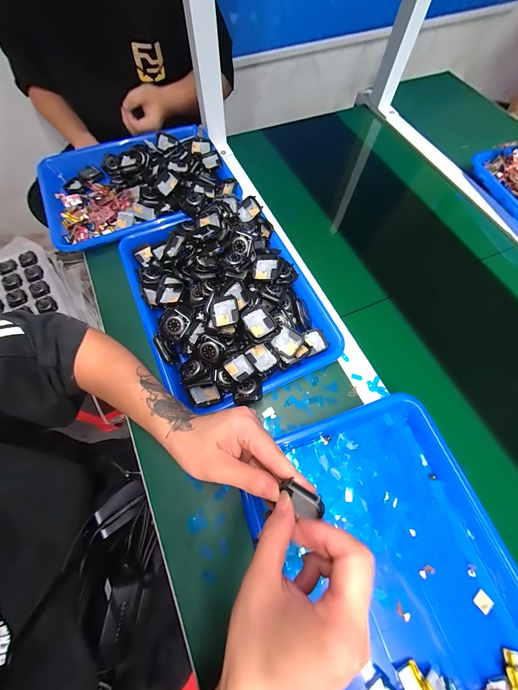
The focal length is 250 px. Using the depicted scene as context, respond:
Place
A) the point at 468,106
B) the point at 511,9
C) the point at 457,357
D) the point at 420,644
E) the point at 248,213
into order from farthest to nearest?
the point at 511,9
the point at 457,357
the point at 468,106
the point at 248,213
the point at 420,644

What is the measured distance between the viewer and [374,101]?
0.604 m

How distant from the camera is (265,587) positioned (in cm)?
16.1

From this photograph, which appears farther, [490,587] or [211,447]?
[490,587]

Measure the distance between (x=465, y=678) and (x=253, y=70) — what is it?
4.796 ft

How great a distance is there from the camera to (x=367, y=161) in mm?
731

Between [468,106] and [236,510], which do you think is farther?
[468,106]

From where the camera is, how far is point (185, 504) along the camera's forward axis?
0.303 metres

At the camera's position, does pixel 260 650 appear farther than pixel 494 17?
No

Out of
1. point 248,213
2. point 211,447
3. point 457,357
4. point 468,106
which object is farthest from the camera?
point 457,357

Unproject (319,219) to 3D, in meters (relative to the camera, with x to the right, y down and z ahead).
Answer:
(0.219, -0.453, 0.897)

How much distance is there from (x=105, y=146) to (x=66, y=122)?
457 mm

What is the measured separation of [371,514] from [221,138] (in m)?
0.720

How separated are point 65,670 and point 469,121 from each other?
121.4cm

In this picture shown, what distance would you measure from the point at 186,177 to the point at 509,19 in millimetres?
1818

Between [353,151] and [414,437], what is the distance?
76.0 cm

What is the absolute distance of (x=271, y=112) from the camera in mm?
1154

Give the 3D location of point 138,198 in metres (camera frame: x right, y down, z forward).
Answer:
(-0.220, -0.269, 0.455)

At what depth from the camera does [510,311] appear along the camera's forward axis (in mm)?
811

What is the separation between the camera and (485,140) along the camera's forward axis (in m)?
0.655

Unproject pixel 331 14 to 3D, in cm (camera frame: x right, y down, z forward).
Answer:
(30.8, -140.4, 105.3)

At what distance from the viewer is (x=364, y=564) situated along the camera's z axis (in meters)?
0.148

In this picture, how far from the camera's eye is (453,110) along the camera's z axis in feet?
2.071
